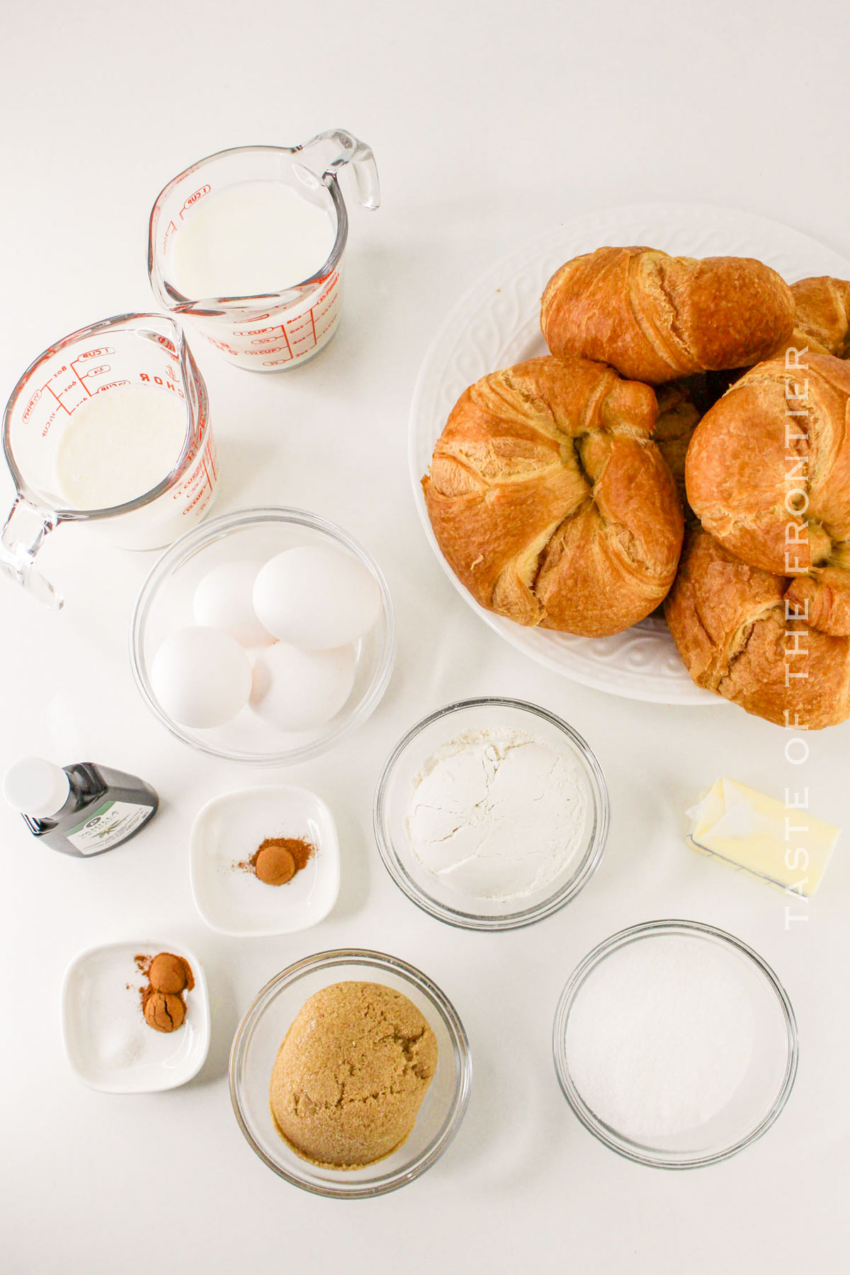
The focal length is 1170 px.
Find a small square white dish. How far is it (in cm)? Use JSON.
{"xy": [237, 846], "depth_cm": 56.4}
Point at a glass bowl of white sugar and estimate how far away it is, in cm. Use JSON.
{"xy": [676, 1043], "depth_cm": 53.4}
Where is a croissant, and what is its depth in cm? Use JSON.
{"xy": [557, 497], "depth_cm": 49.8}
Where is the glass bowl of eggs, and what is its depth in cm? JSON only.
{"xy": [263, 637], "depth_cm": 54.8}
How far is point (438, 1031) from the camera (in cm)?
54.3
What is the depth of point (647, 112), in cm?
62.0
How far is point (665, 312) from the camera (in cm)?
49.5
